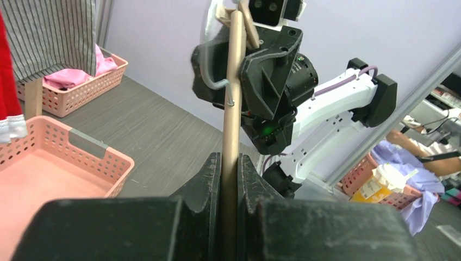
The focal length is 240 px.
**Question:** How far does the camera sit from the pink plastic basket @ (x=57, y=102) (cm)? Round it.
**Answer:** 55

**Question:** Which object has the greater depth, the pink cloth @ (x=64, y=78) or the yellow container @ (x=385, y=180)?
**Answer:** yellow container

